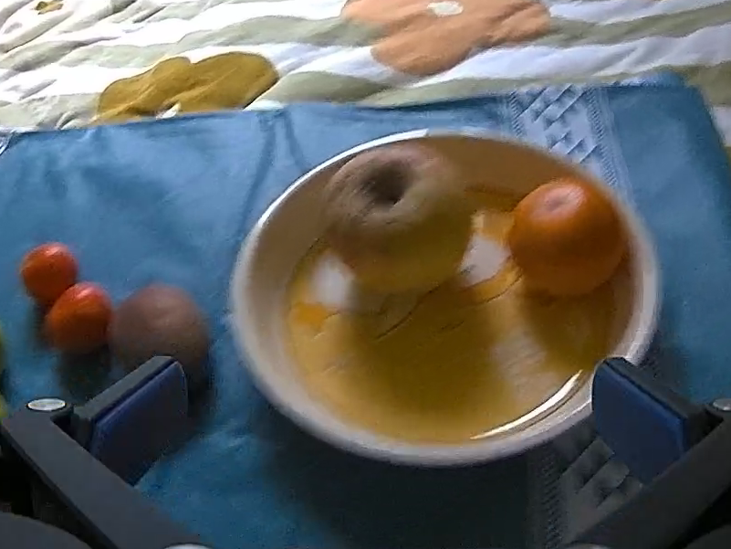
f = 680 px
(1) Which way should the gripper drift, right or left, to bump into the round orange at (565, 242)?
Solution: right
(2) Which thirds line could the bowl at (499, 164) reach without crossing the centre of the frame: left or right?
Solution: right
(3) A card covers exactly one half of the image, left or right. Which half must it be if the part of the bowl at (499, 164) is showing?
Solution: left
